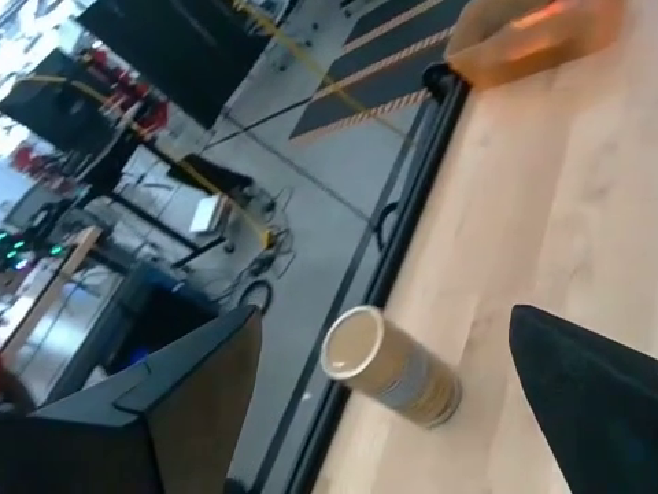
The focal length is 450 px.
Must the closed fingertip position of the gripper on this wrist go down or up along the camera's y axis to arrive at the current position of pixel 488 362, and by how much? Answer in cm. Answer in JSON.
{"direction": "down", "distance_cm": 7.7}

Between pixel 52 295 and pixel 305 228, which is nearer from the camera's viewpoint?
pixel 52 295

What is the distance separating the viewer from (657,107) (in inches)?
15.19

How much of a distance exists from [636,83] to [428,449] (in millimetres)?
396

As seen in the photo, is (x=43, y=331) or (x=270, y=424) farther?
(x=43, y=331)

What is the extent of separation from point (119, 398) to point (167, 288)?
2370 millimetres

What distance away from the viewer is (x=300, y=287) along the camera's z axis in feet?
7.258

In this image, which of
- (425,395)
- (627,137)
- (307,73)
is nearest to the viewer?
(425,395)

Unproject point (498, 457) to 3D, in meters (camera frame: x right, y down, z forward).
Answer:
(0.124, 0.154, 0.316)

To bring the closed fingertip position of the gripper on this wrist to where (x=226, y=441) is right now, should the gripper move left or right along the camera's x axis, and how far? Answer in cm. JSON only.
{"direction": "left", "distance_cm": 3.4}

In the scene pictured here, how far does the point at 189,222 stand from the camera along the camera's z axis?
3395 millimetres

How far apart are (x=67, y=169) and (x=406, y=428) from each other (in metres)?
2.899

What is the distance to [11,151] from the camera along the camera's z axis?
155.46 inches

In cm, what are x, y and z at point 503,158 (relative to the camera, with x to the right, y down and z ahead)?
(19.6, -9.9, 48.8)

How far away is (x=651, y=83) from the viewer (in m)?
0.406

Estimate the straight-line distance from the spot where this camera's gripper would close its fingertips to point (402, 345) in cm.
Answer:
22.7

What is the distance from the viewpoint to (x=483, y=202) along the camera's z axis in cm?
47.2

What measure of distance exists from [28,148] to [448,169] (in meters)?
4.510

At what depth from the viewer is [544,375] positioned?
0.092 m

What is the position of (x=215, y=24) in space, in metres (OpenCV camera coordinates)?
(-1.308, -2.588, 5.219)

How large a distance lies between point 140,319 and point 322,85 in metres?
2.405

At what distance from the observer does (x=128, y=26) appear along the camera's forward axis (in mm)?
4621

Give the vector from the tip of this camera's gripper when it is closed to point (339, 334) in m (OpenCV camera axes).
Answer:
(-0.006, 0.048, 0.238)

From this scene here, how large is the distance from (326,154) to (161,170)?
4.862 feet

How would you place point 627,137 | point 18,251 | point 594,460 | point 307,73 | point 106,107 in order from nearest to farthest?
1. point 594,460
2. point 627,137
3. point 18,251
4. point 106,107
5. point 307,73

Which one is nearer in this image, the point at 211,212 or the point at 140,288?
the point at 140,288

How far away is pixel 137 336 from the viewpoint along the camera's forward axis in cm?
215.7
